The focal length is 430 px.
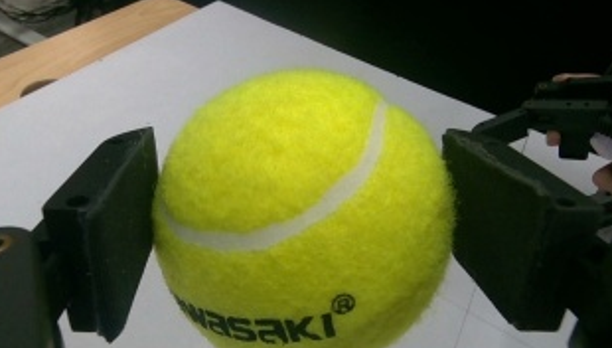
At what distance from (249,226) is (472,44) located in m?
1.086

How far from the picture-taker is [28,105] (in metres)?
0.349

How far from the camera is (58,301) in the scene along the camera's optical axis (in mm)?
69

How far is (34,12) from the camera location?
1.775 m

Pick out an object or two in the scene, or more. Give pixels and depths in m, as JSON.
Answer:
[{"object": "ball", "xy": [301, 222], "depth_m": 0.064}]

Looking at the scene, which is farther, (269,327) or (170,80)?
(170,80)

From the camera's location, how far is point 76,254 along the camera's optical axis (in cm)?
6.9

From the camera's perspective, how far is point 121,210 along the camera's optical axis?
0.078 metres

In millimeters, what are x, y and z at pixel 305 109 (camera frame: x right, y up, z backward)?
(0, 11, -72)

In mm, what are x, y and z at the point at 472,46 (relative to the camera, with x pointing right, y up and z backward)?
(380, 292, -1034)

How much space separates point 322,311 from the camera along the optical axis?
0.218ft

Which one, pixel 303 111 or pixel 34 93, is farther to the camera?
pixel 34 93

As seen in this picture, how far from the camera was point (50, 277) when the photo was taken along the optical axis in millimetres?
67

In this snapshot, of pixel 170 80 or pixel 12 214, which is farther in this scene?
pixel 170 80

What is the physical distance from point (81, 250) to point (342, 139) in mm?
47

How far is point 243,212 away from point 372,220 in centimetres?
2.0

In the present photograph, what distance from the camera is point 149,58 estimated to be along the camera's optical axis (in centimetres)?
43.5

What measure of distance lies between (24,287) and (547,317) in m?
0.090
